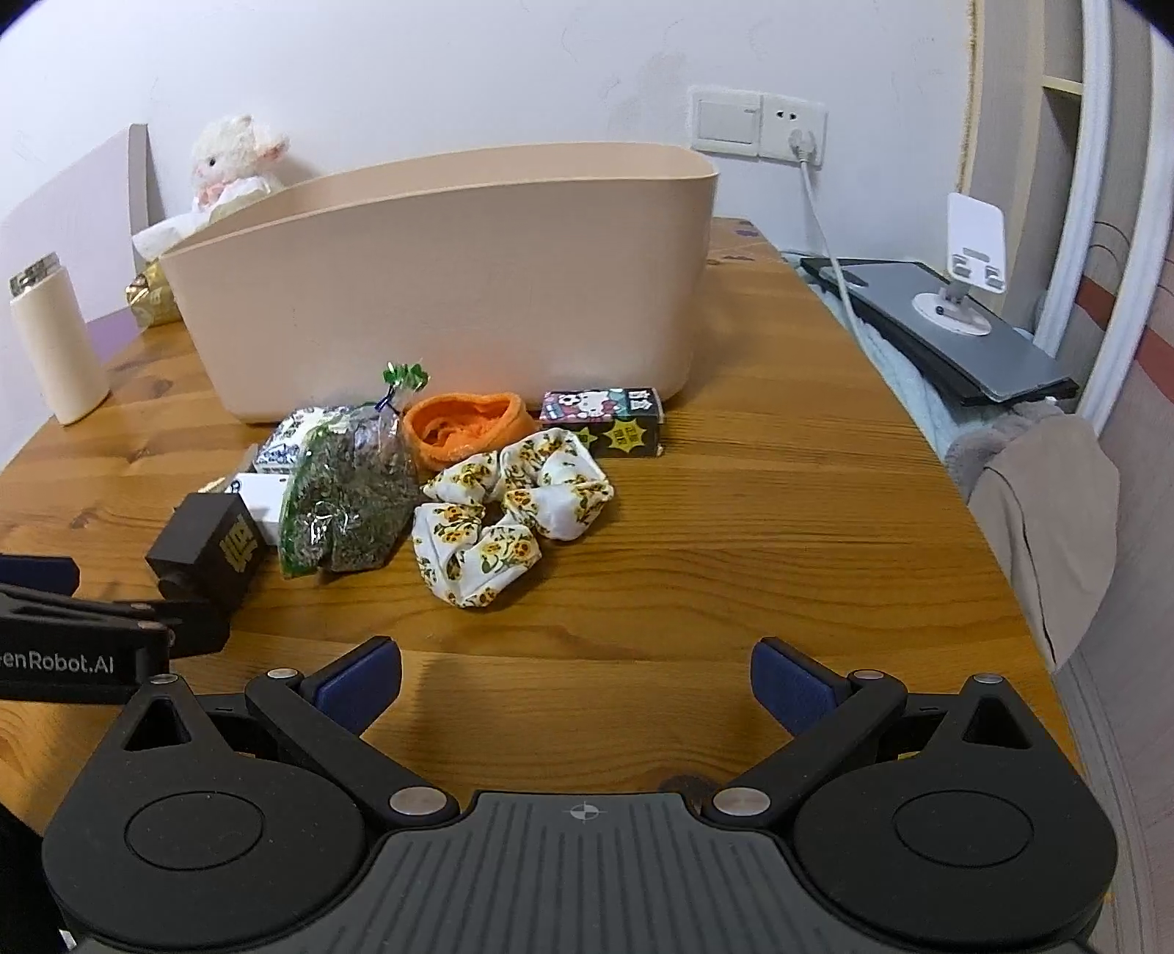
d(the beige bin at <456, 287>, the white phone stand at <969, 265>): 49.7 centimeters
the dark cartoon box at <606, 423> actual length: 5.2 centimeters
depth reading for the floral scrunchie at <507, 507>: 19.8 centimeters
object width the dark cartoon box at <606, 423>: 3.0 centimeters
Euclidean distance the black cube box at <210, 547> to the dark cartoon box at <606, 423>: 16.9 centimeters
